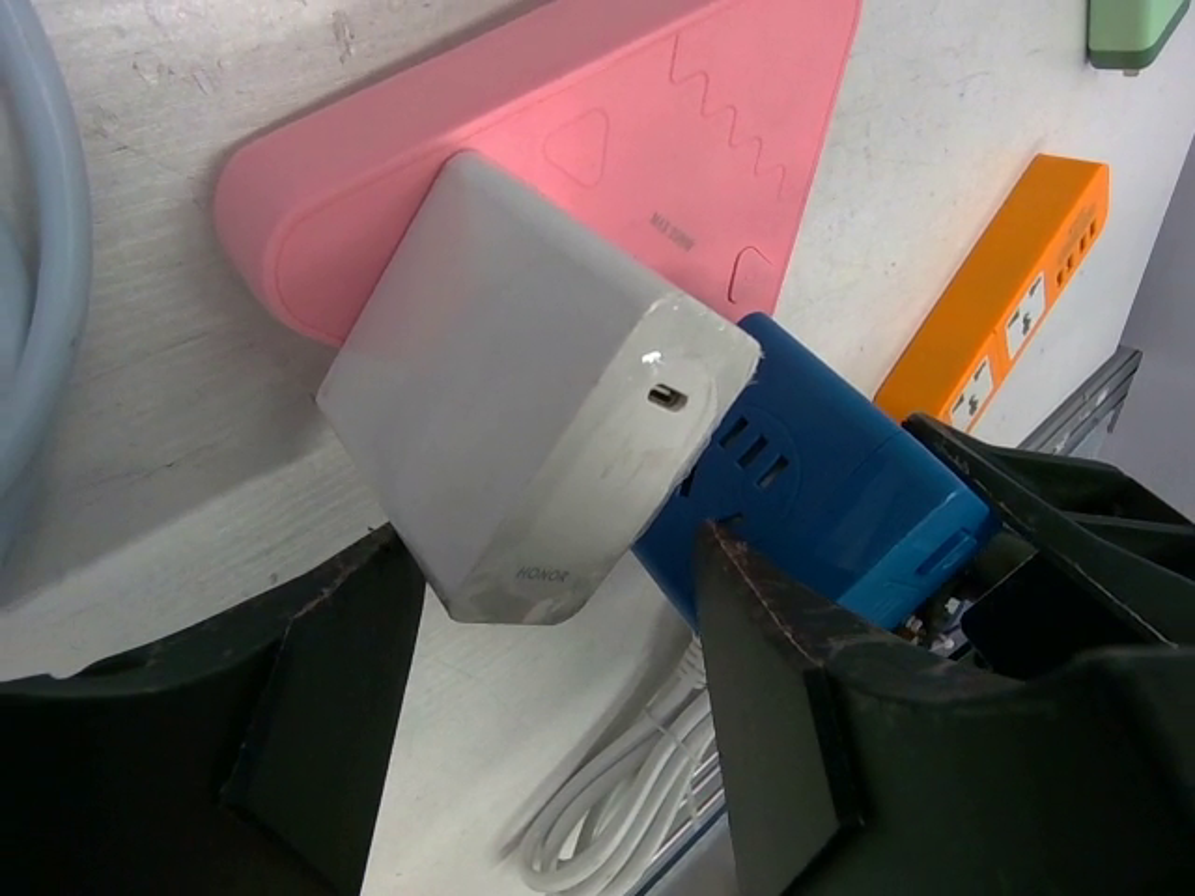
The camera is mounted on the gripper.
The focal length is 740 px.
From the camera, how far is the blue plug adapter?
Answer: roughly 0.143 metres
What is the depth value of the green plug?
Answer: roughly 0.327 metres
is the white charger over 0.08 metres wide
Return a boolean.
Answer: false
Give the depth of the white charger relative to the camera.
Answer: roughly 0.107 metres
